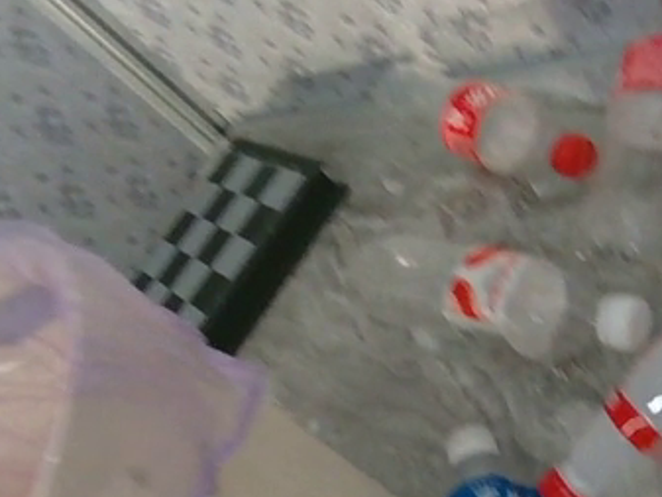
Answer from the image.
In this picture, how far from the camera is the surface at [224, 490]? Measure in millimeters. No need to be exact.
302
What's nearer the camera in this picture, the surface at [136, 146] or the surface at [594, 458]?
surface at [594, 458]
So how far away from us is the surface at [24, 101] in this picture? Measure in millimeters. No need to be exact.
879
